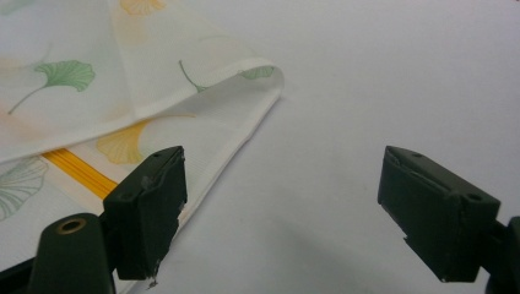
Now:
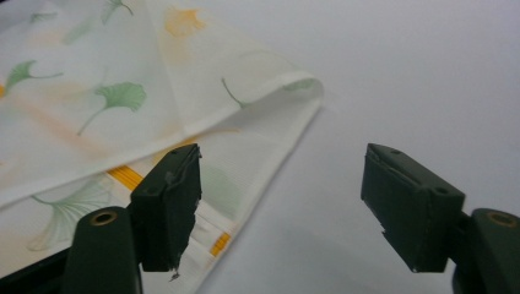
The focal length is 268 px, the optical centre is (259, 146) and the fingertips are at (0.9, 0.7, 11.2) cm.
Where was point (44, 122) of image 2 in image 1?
out of view
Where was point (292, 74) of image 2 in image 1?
[253, 60]
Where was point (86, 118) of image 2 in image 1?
[21, 96]
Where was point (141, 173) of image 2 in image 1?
[83, 157]
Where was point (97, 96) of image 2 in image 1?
[37, 73]
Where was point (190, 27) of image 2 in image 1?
[148, 7]
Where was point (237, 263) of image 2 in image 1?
[186, 253]
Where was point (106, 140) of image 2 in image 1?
[43, 120]
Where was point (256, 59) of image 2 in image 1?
[217, 44]
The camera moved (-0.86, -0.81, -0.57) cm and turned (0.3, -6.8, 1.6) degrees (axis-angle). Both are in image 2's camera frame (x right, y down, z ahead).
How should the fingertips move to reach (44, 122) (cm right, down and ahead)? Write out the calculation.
In image 1: out of view, so can't triangulate
Depth ≈ 22.2 cm
Right of the camera ≈ -18.1 cm
Down from the camera ≈ -2.0 cm
From the fingertips = (right, down, depth) - fingertips = (-18.1, -2.0, 22.2) - (0.9, 0.7, 11.2) = (-19.0, -2.7, 11.0) cm
Between the fingers? no
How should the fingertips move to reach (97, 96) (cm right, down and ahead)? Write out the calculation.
In image 1: (37, 73)
Lens distortion: small, but the point shifts too little to triangulate reliably
Depth ≈ 23.5 cm
Right of the camera ≈ -14.4 cm
Down from the camera ≈ -4.5 cm
From the fingertips = (right, down, depth) - fingertips = (-14.4, -4.5, 23.5) - (0.9, 0.7, 11.2) = (-15.3, -5.2, 12.3) cm
Between the fingers? no
